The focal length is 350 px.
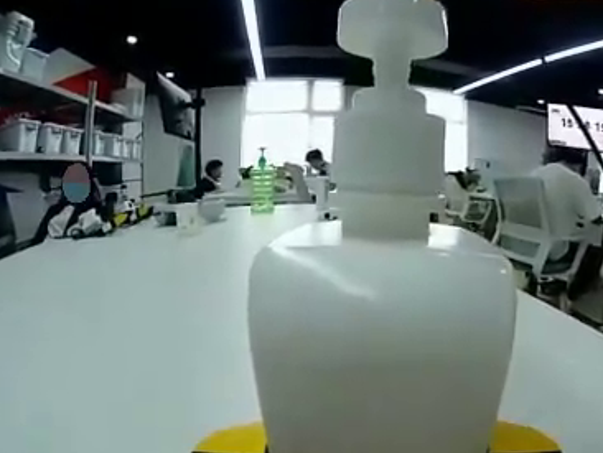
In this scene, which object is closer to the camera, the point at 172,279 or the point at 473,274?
the point at 473,274

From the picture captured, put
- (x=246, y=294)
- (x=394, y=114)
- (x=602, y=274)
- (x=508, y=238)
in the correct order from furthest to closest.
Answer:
(x=508, y=238) > (x=602, y=274) > (x=246, y=294) > (x=394, y=114)

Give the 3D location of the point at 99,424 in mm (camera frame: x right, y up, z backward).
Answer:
(-139, -116, -170)

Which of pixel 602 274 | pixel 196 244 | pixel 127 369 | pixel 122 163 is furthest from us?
pixel 122 163

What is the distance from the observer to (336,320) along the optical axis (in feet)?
0.21

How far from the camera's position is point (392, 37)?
0.267 feet

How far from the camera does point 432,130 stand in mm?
80

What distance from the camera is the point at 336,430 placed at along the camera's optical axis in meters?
0.07

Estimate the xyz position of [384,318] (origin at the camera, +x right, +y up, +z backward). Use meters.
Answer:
(0.015, -0.017, -0.062)

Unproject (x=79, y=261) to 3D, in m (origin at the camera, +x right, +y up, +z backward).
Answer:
(-0.496, -0.055, -0.653)

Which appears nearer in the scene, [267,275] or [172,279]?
[267,275]

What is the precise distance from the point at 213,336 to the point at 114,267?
0.39m

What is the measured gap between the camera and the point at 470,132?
592.1 centimetres

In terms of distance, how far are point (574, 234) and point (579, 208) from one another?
16.1 cm

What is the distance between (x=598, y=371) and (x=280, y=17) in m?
5.01

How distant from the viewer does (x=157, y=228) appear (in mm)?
1102

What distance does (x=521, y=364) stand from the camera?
0.701 ft

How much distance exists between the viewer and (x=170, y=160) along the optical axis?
5.45 meters

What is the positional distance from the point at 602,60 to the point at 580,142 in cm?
271.3

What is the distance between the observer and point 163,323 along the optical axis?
333mm

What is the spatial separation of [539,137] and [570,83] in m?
2.00

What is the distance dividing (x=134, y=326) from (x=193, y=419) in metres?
0.18

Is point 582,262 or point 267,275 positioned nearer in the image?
point 267,275
